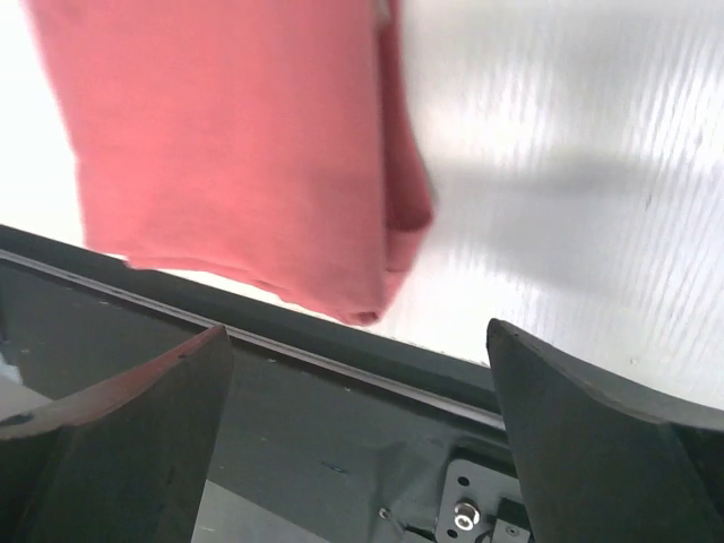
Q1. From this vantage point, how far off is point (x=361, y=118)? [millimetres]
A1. 175 millimetres.

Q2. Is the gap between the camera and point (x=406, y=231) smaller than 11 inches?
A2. Yes.

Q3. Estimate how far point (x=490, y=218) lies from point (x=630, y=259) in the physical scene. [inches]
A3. 2.2 inches.

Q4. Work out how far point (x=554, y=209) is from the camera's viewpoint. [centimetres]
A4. 17.4 centimetres.

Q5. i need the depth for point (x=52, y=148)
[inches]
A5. 11.5 inches.

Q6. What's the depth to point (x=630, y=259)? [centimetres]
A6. 16.9 centimetres.

